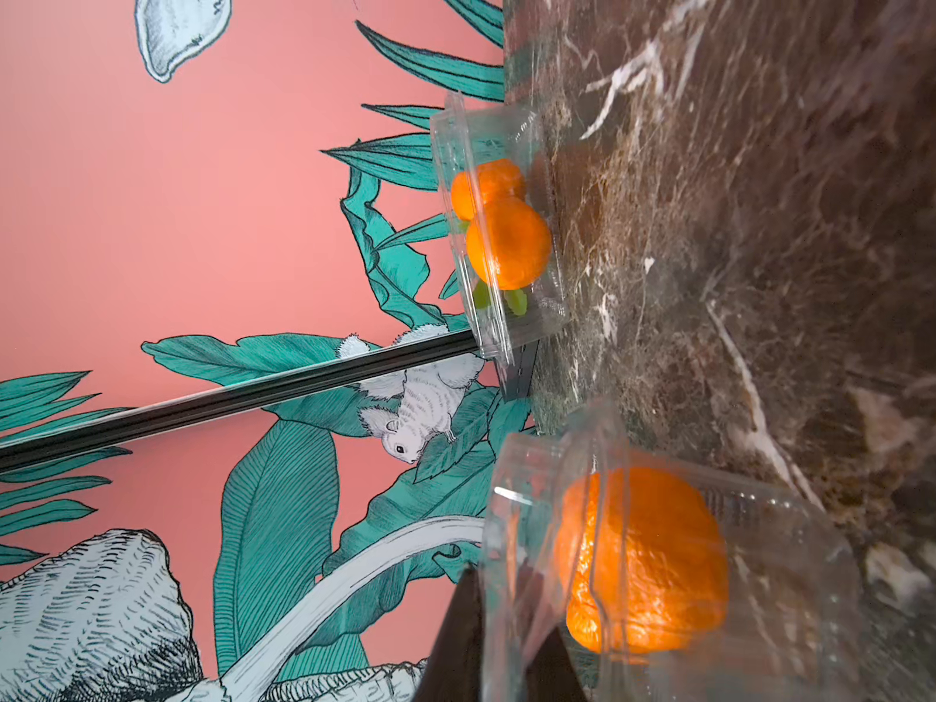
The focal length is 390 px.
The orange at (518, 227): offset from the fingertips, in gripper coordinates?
14 millimeters right, 42 millimeters up and 225 millimeters forward
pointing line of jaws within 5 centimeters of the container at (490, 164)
no
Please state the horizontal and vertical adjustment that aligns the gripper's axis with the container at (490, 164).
6 millimeters left and 79 millimeters up
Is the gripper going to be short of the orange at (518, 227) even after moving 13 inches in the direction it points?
no
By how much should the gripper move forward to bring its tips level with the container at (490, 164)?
251 millimeters
